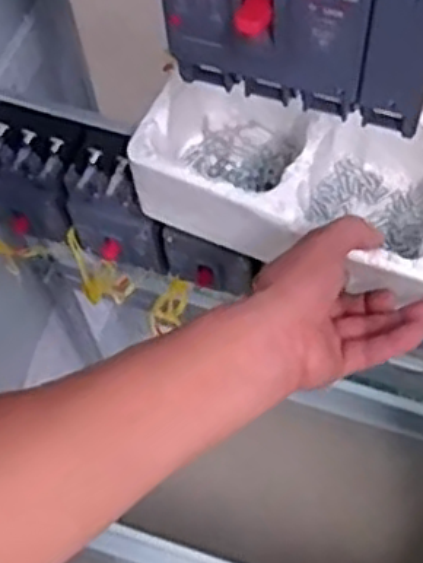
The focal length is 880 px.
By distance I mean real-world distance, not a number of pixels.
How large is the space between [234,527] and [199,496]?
0.075 m

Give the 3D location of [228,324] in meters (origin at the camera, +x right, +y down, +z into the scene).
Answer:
(0.009, 0.023, 0.477)

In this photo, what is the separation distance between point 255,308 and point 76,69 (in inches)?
19.97

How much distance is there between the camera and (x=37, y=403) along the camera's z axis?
438 mm

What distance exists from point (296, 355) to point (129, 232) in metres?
0.266

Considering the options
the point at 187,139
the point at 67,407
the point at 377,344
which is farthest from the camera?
the point at 187,139

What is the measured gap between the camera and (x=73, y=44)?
2.913 ft

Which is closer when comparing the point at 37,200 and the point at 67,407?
the point at 67,407

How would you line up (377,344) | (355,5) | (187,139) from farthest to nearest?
1. (187,139)
2. (377,344)
3. (355,5)

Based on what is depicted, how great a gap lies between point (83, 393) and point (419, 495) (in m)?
1.135

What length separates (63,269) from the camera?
1.046 meters

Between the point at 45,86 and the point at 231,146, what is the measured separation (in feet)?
0.974

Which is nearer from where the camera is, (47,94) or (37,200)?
(37,200)

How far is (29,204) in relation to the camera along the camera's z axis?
0.732 metres

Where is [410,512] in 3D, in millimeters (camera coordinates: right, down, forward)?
(328, 378, 1459)

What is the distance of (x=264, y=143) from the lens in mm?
690

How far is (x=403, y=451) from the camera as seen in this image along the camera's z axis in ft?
4.843

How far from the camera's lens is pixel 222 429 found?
472 mm

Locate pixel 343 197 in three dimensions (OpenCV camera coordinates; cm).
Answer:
(10.1, -6.4, 66.2)

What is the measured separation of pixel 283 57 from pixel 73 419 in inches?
8.20

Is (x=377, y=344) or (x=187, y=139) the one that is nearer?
(x=377, y=344)

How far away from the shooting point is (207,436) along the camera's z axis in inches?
18.46

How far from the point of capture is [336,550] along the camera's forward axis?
1.459 m
